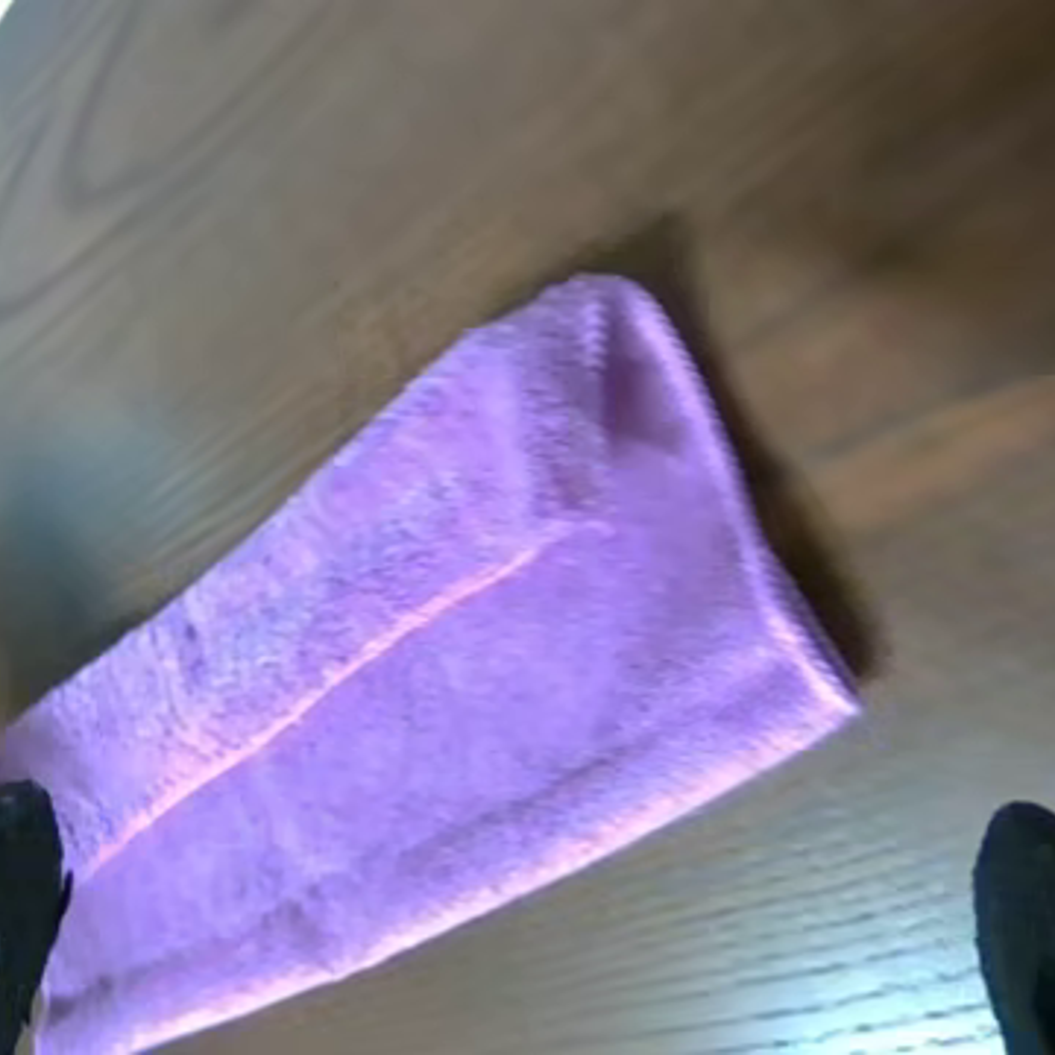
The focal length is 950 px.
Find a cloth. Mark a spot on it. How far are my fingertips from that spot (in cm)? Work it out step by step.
Where the fingertips would meet: pixel (511, 872), depth ≈ 9.5 cm
Cloth: pixel (499, 654), depth ≈ 22.7 cm
Forward = object depth - fingertip depth = 22.7 - 9.5 = 13.2 cm
Right of the fingertips ≈ -0.3 cm
Down from the fingertips ≈ -0.4 cm
Straight-line distance = √(forward² + right² + down²) = √(13.2² + (-0.3)² + (-0.4)²) = 13.2 cm
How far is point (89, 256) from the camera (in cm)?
35.5
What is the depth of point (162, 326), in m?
0.325
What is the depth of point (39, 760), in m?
0.321
